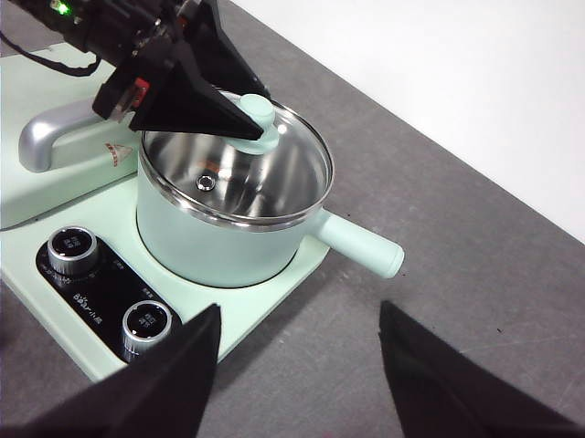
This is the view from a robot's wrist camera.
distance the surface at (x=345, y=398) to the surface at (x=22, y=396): 25.9 cm
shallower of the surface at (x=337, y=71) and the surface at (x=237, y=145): the surface at (x=237, y=145)
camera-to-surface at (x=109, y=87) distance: 25.6 cm
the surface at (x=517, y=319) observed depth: 51.4 cm
